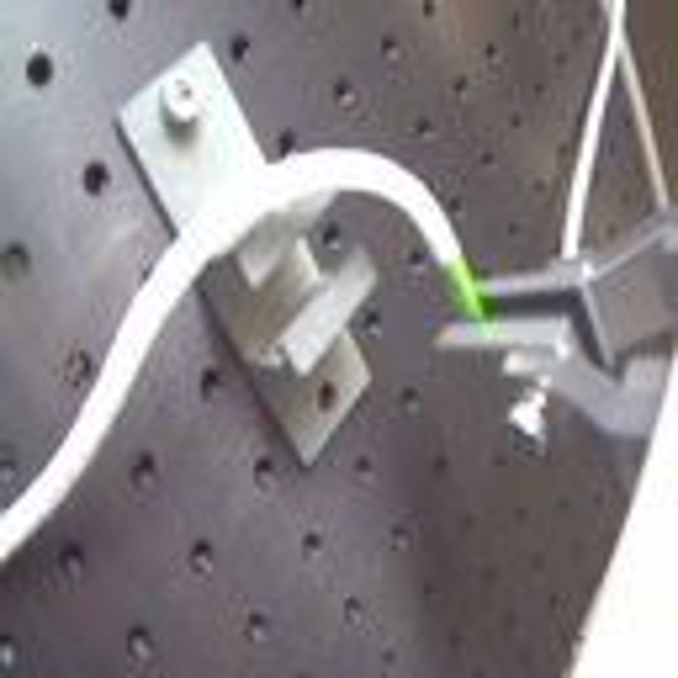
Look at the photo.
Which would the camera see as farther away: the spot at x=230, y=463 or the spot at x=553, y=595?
spot at x=553, y=595
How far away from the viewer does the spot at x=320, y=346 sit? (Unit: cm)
13
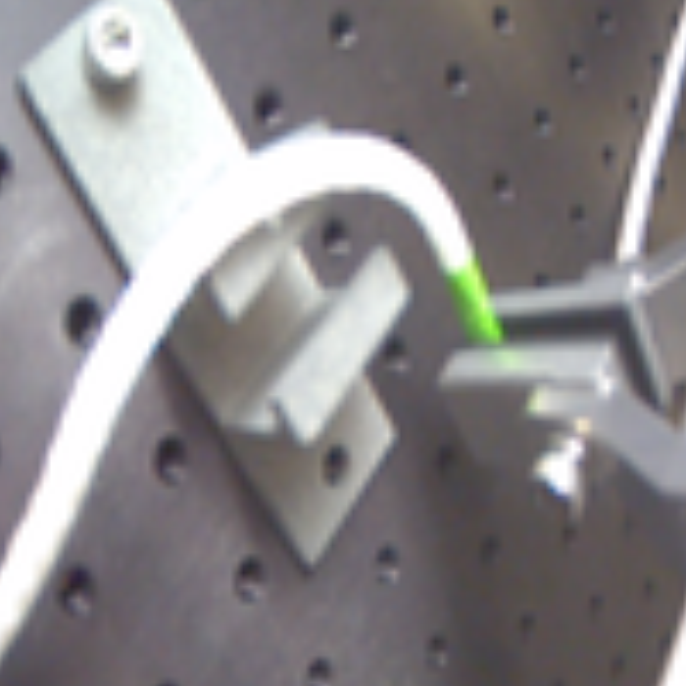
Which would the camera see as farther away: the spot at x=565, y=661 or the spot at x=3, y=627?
spot at x=565, y=661
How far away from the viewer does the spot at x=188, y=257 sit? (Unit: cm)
9
